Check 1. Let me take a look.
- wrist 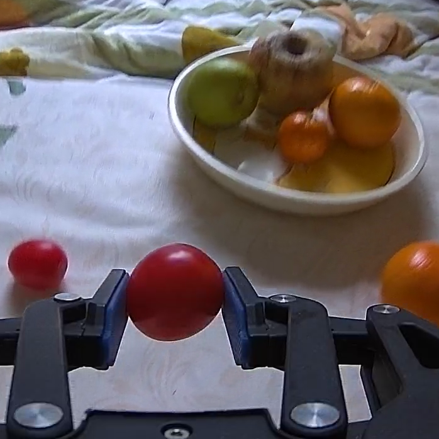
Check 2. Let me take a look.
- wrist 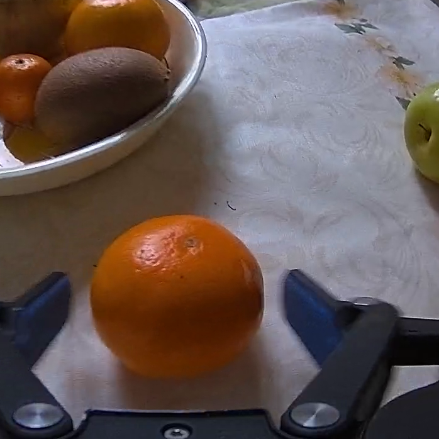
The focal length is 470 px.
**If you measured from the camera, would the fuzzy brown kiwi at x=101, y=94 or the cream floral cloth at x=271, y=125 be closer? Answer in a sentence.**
The fuzzy brown kiwi at x=101, y=94 and the cream floral cloth at x=271, y=125 differ in depth, and the closer of them is the fuzzy brown kiwi.

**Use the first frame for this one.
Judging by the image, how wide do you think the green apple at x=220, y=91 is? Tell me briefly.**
Width-wise, the green apple at x=220, y=91 comes in at 5.8 centimeters.

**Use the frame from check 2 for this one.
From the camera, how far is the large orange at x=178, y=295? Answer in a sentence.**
The z-distance from the camera to the large orange at x=178, y=295 is 12.6 centimeters.

